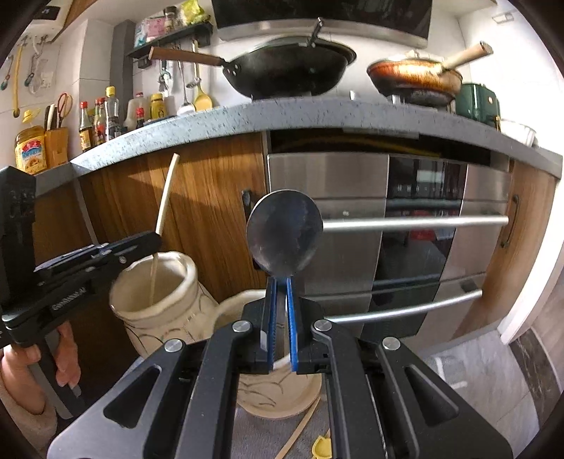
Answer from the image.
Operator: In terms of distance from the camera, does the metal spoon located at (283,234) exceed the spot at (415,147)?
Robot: No.
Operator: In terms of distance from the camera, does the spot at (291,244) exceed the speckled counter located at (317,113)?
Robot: No.
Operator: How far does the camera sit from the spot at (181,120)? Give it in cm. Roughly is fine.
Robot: The depth is 27 cm.
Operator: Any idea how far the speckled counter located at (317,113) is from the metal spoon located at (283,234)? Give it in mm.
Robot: They're about 220 mm apart.
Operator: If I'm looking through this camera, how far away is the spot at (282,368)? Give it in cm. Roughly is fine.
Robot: Around 12 cm.
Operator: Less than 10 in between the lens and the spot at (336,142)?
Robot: No.
